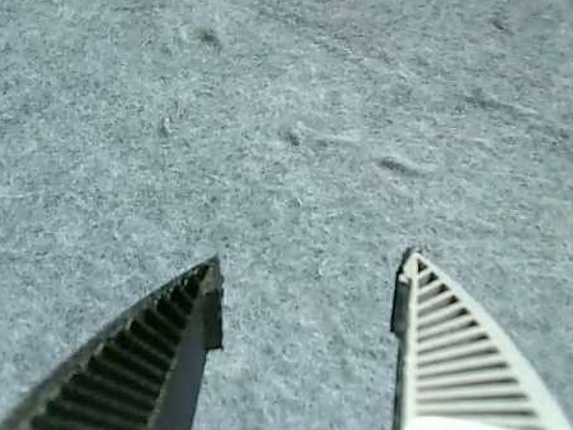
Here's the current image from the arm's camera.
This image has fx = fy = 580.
Which is nearest the camera out of the table at pixel (228, 74) and the spot at (343, 350)?
=> the spot at (343, 350)
what is distance between the table at pixel (228, 74) and the spot at (218, 160)
=> approximately 36 mm
Now determine: the spot at (476, 330) or the spot at (462, 33), which is farther from the camera?
=> the spot at (462, 33)
Depth comparison between the spot at (123, 197) and the spot at (478, 390): which is farther?
=> the spot at (123, 197)
